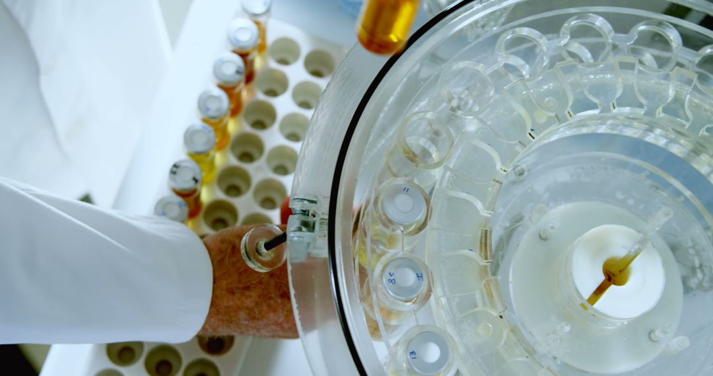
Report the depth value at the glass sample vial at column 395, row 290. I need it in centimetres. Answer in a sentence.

It's roughly 45.4 cm from the lens.

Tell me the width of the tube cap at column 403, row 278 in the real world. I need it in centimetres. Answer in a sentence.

I'd put it at 2.1 cm.

